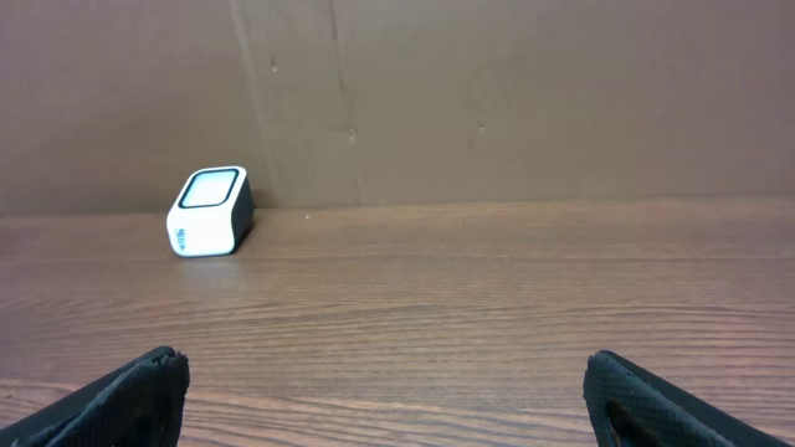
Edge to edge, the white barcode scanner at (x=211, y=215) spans 11.2 centimetres.
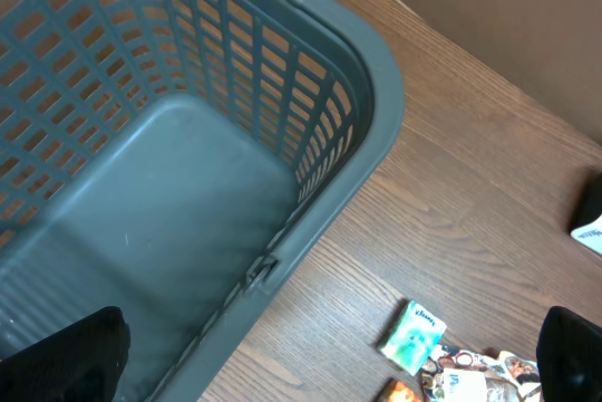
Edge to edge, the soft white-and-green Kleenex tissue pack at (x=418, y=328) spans 5.2 centimetres.
